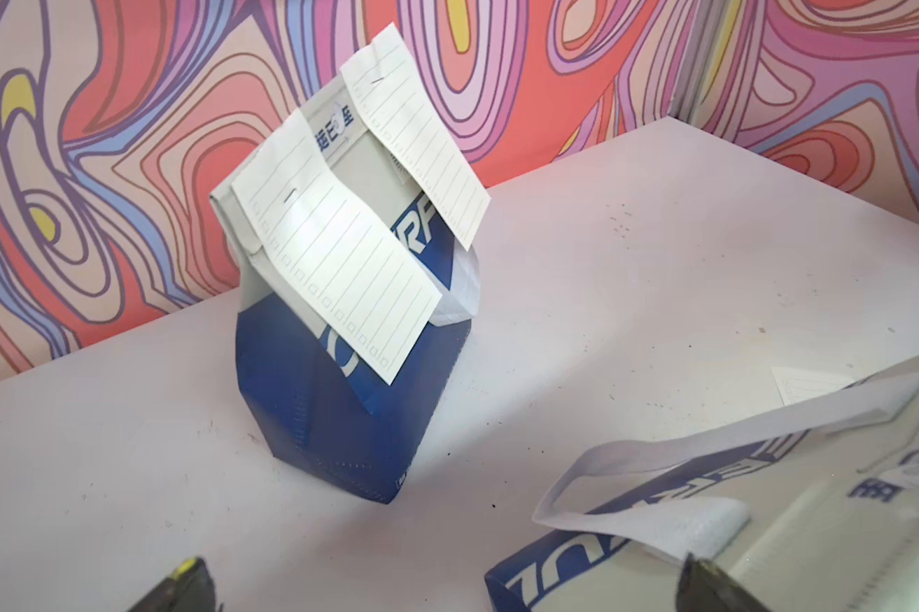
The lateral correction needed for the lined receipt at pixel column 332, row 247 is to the left.
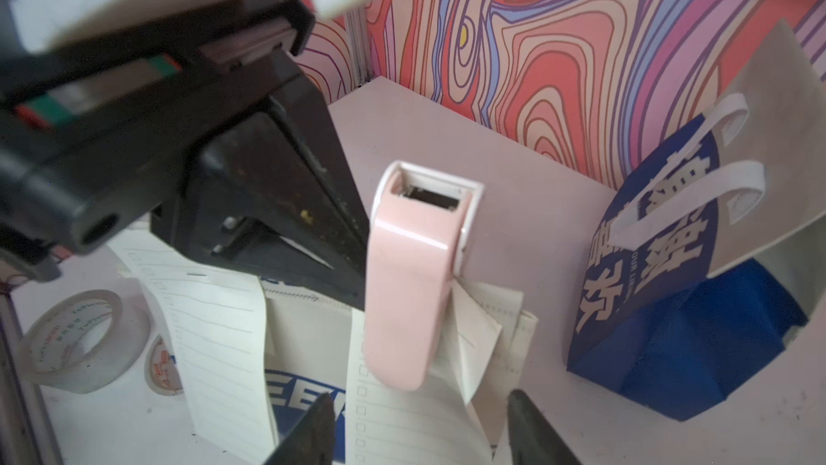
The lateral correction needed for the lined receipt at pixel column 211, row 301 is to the left.
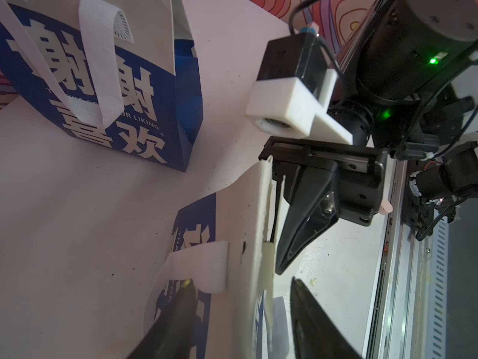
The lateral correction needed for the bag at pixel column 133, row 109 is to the left.
